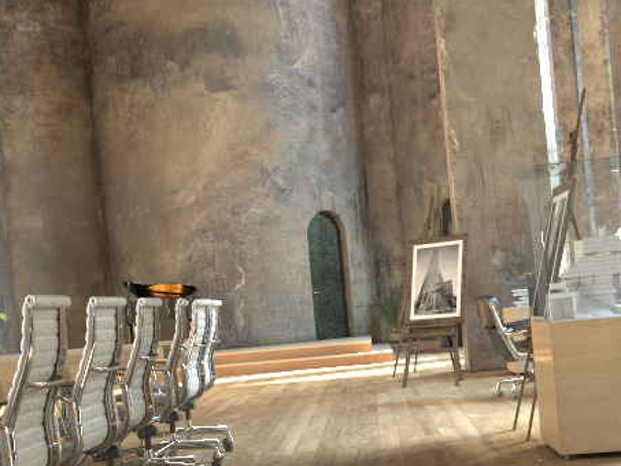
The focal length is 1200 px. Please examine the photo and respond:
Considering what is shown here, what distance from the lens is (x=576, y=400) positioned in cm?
637

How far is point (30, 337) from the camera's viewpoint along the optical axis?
140 inches

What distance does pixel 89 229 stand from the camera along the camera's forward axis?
22479mm

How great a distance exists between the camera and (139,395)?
5.61 metres

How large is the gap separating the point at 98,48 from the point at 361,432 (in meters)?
15.3

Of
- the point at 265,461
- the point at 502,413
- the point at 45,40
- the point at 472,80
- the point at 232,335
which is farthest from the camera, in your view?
the point at 45,40

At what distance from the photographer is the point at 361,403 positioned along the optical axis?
1104cm

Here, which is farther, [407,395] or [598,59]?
[598,59]

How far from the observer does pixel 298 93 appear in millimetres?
21471

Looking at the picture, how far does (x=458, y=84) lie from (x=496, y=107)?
0.52 metres

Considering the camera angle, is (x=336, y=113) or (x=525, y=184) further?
(x=525, y=184)

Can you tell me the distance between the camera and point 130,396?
5.27m

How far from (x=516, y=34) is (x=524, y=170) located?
5.13ft

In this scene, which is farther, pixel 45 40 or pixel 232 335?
pixel 45 40

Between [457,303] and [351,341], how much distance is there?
6548 millimetres

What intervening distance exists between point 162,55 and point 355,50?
383 cm

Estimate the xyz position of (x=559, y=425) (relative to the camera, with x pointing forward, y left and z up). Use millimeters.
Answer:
(6368, -1288, -1005)

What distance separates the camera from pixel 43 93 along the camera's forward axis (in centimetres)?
2200

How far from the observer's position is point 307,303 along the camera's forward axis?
21152mm

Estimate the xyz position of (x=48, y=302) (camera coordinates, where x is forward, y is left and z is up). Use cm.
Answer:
(367, 81, -21)

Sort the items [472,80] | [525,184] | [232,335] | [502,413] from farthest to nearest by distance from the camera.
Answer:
1. [525,184]
2. [232,335]
3. [472,80]
4. [502,413]

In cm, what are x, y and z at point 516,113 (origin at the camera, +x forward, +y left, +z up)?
(1435, -234, 136)

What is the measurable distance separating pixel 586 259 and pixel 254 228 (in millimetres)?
11201
